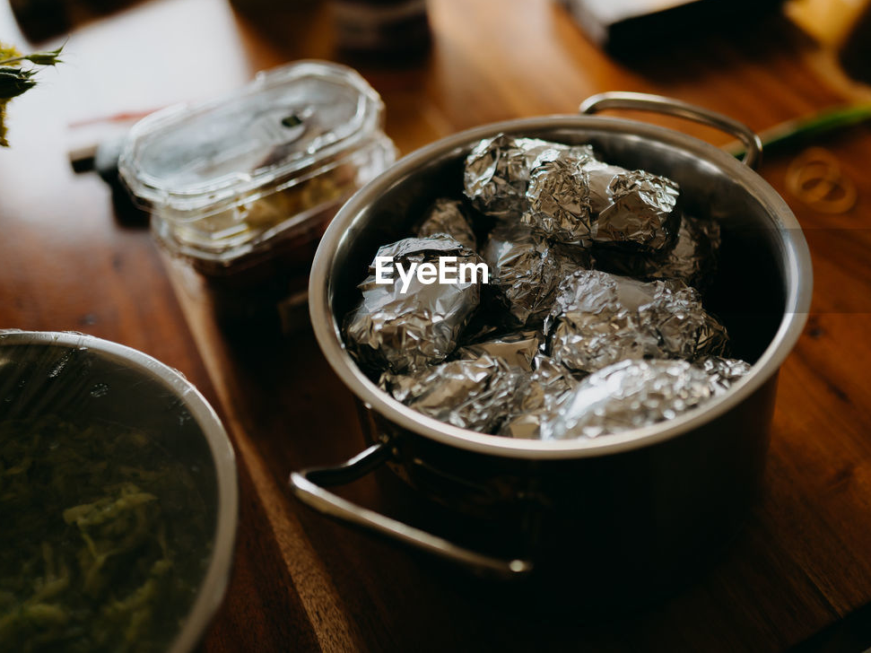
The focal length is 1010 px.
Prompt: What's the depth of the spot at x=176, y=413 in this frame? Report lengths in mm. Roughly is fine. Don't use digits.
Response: Four hundred seventy-seven millimetres.

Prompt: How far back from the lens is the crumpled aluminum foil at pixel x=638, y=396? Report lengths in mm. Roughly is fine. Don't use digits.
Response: Four hundred forty-seven millimetres.

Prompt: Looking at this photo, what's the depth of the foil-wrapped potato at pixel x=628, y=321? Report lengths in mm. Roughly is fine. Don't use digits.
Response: Five hundred two millimetres.

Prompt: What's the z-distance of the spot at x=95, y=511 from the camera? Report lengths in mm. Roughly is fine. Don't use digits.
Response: Four hundred seventy-six millimetres.

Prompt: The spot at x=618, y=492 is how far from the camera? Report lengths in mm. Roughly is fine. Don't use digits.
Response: Four hundred eighteen millimetres.

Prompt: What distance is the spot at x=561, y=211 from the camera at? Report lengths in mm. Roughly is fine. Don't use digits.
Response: Five hundred thirty-one millimetres.

